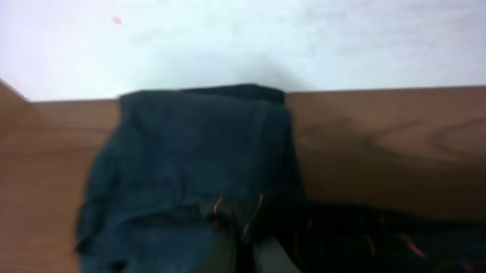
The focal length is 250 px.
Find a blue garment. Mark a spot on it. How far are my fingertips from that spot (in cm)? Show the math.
Where the fingertips would meet: pixel (242, 224), depth ≈ 9.5 cm
Blue garment: pixel (198, 148), depth ≈ 33.6 cm
Forward = object depth - fingertip depth = 33.6 - 9.5 = 24.1 cm
Right of the fingertips ≈ -6.2 cm
Down from the fingertips ≈ -1.9 cm
Distance = sqrt(forward^2 + right^2 + down^2) = sqrt(24.1^2 + (-6.2)^2 + (-1.9)^2) = 25.0 cm
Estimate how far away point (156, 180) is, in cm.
32.0
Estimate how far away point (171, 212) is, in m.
0.301
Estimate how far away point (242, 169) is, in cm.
30.5
